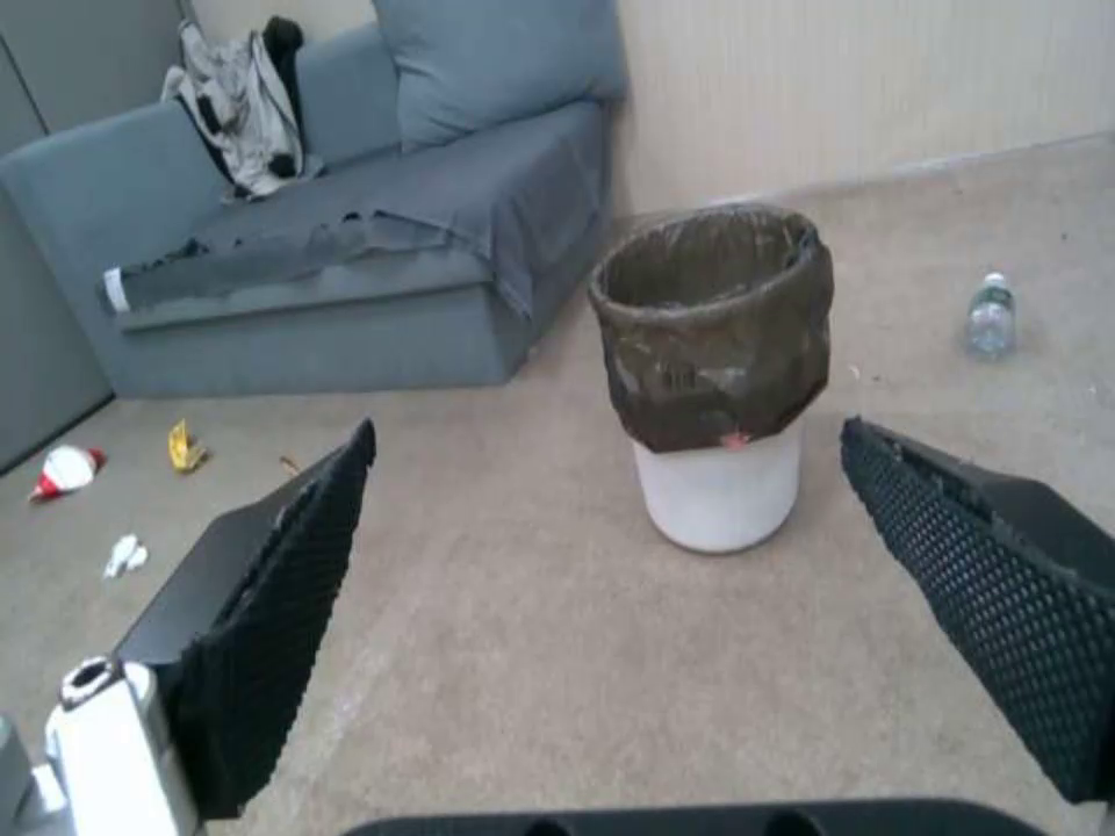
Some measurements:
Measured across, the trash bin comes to 0.230 m.
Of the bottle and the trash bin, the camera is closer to the trash bin.
